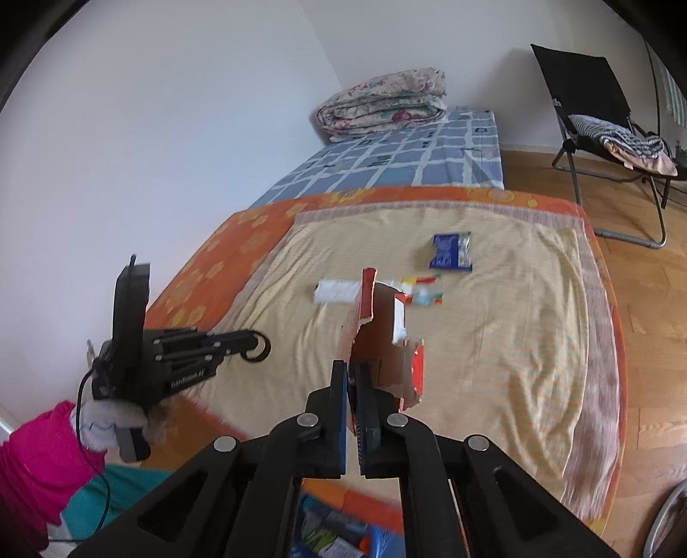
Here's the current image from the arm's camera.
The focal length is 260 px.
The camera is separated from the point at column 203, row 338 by 255 mm.
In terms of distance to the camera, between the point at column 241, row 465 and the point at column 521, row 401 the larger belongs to the point at column 521, row 401.
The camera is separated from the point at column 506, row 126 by 1185 mm.
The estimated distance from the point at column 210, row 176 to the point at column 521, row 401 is 1173 mm.
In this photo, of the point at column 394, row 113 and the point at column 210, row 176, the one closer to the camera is the point at column 210, row 176.
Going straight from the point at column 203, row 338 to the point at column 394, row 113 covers 1406 mm.
